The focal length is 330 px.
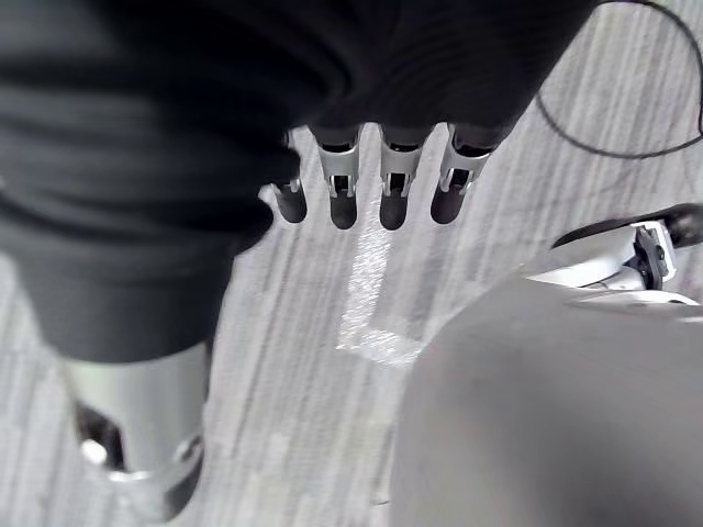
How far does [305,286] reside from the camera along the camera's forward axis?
0.66 m

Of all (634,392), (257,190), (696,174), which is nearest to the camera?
(257,190)

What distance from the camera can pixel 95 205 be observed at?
0.156 feet

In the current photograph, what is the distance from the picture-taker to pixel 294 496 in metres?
0.64

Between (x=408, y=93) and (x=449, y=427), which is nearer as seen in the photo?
(x=408, y=93)

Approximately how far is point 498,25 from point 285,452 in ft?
2.37

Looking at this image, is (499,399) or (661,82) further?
(661,82)

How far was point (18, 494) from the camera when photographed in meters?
0.79

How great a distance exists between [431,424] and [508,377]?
1.81 inches

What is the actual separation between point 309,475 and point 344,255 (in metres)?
0.43

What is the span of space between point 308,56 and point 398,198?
0.11 metres

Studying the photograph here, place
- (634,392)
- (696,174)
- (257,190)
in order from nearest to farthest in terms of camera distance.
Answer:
1. (257,190)
2. (634,392)
3. (696,174)

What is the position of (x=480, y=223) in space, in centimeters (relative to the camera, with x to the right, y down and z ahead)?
(23.7, -9.2, 57.4)

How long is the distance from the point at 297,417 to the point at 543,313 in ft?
1.83

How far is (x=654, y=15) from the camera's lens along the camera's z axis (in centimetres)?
51.1

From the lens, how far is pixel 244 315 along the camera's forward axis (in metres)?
0.69

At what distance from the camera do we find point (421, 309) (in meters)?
0.59

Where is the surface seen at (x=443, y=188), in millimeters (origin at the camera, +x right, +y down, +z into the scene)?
(43, -38, 144)

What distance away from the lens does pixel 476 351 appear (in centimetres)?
19.3

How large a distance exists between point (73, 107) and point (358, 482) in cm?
69.9

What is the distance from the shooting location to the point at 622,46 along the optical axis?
0.52 m

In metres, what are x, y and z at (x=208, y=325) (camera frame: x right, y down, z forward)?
(-0.026, 0.009, 0.064)

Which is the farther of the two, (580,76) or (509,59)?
(580,76)
